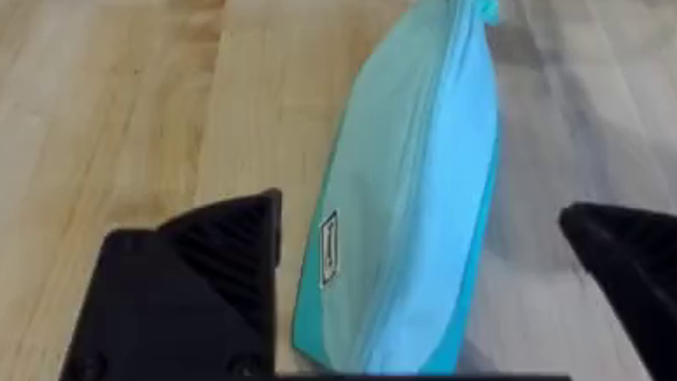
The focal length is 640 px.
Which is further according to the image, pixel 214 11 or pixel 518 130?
pixel 214 11

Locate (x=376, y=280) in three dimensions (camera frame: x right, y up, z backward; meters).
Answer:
(0.014, -0.034, -0.249)

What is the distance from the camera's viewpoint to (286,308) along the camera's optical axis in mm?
321

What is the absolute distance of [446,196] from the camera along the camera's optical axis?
28.4cm

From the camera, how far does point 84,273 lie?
317 mm

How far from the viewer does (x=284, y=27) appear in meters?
0.446

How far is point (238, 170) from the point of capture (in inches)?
14.45

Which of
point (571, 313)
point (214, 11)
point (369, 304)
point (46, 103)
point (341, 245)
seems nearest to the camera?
point (369, 304)

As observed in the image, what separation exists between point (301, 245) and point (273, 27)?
0.179 meters

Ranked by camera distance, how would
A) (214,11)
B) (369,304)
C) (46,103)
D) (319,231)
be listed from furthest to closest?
1. (214,11)
2. (46,103)
3. (319,231)
4. (369,304)

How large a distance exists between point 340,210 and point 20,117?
0.691 feet

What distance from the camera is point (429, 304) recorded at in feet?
0.924

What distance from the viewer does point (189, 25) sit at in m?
0.435

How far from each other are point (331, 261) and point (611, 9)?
345 millimetres

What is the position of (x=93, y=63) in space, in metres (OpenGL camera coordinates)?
(-0.160, 0.083, -0.402)

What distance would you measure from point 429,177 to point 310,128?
147 millimetres

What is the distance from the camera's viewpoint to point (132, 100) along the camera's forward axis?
0.388 m

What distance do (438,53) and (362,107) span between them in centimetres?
5.0

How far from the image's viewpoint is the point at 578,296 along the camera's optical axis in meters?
0.350

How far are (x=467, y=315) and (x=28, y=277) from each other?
222mm

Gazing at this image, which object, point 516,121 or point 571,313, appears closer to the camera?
point 571,313

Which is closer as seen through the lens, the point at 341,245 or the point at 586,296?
the point at 341,245

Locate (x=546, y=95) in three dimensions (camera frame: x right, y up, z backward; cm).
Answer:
(13.9, 6.4, -43.8)
